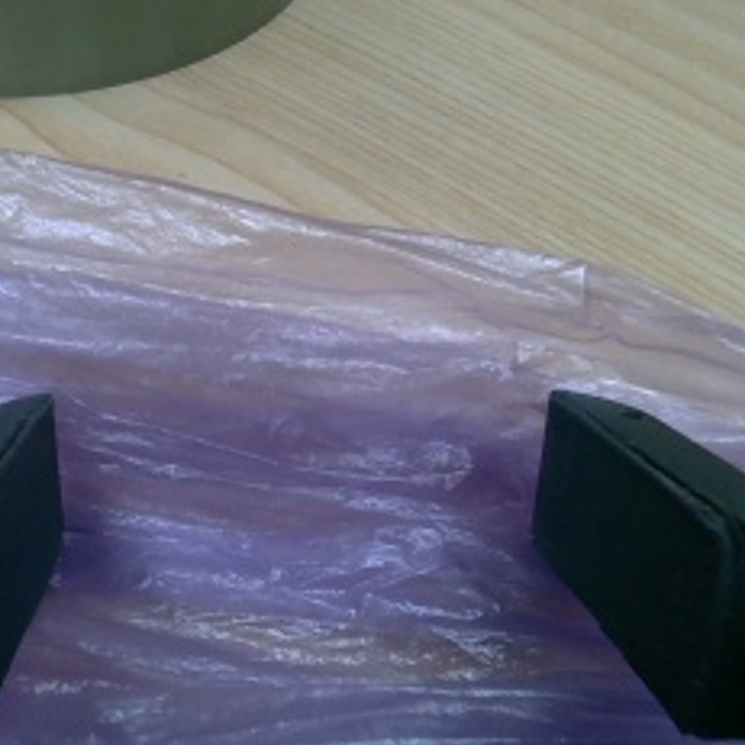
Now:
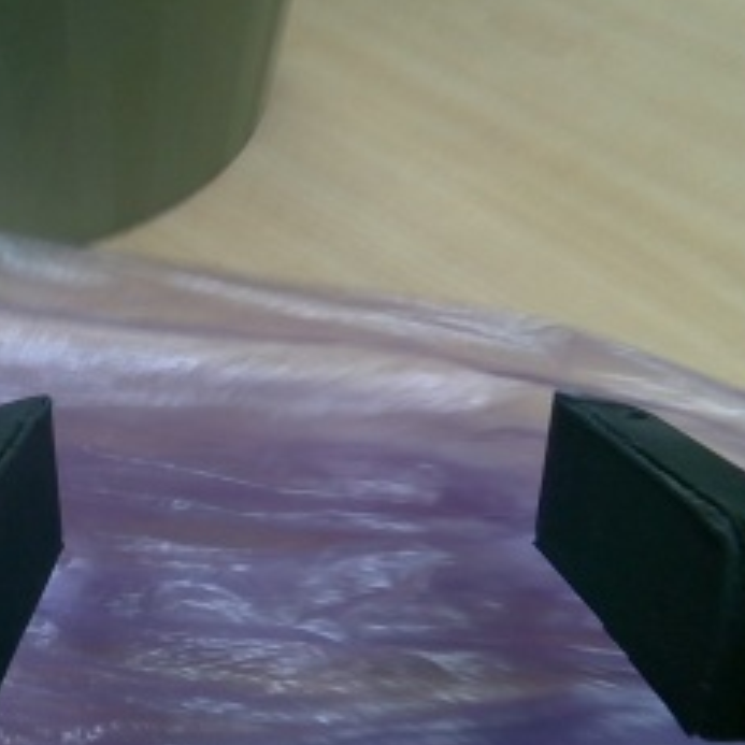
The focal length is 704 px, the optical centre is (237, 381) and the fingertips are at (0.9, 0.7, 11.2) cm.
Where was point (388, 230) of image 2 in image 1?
[450, 65]
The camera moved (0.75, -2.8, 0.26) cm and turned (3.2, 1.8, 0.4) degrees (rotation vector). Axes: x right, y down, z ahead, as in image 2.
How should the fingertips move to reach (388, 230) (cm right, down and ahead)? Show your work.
Match in image 1: (450, 65)
Lens distortion: small
Without the rotation = (450, 65) rotated by (-3.2, -1.8, -0.4) degrees = (420, 112)
Parallax in y = 112 − 230 = -118 px
Pixels from centre = 112 − 381 = -269 px
Depth = (focal length × move down − pixels from centre × move ahead) ÷ parallax = (704 × (-2.8) − (-269) × 0.26) ÷ (-118) = (-1971.2 − (-69.94)) ÷ (-118) = -1901.26 ÷ (-118) = 16.1 cm
Right of the camera = (x − centre x) × depth ÷ focal length = (388 − 237) × 16.1 ÷ 704 = 3.5 cm
Down from the camera = (y − centre y) × depth ÷ focal length = (230 − 381) × 16.1 ÷ 704 = -3.5 cm
From the fingertips = (right, down, depth) − fingertips = (3.5, -3.5, 16.1) − (0.9, 0.7, 11.2) = (2.6, -4.2, 4.9) cm
Is that point where the fingertips would close? no
